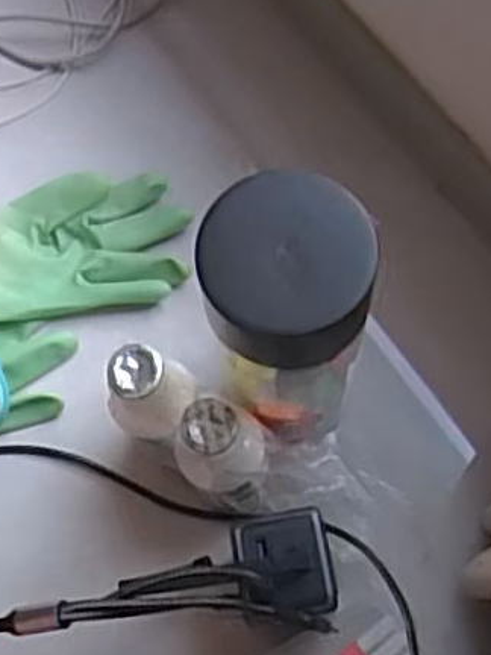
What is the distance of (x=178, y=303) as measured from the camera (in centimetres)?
64.6

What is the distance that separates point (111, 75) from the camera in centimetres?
72.2

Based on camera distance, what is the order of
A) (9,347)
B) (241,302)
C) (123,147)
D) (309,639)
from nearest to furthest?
(241,302) → (309,639) → (9,347) → (123,147)

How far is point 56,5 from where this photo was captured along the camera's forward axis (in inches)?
28.28

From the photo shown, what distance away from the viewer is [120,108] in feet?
2.35

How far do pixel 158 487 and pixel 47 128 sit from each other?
0.30 meters

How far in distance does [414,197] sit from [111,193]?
229 millimetres

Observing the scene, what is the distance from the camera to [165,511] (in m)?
0.61

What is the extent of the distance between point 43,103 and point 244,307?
15.58 inches

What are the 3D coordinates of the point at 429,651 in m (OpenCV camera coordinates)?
(0.112, 0.195, 0.556)

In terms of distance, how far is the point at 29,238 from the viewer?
662 millimetres

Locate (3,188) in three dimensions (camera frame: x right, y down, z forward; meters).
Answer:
(-0.190, -0.110, 0.708)

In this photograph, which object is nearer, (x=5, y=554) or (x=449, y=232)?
(x=5, y=554)

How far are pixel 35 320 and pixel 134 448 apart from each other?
118 mm

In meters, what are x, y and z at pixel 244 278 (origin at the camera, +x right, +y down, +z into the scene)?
(0.000, -0.022, 0.401)

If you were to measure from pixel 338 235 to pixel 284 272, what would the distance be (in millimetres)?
30

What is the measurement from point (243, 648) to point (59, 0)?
509mm

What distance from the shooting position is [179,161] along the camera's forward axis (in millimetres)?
702

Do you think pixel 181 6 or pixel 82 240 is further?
pixel 181 6

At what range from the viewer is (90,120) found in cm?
71.3

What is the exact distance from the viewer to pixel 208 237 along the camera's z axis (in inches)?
16.09

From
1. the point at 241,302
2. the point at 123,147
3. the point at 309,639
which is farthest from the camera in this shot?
the point at 123,147
